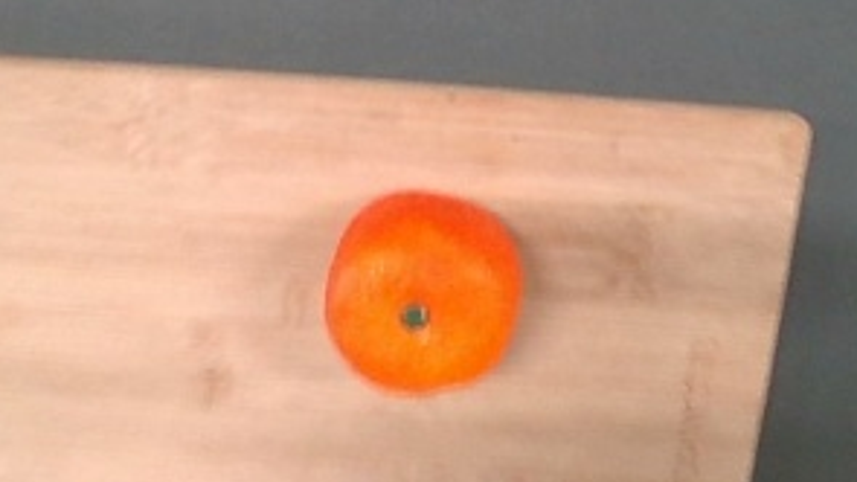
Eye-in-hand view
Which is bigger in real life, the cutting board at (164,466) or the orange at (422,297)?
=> the cutting board
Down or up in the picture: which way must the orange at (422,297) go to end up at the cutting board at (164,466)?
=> down
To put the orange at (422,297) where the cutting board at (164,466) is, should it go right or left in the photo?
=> left
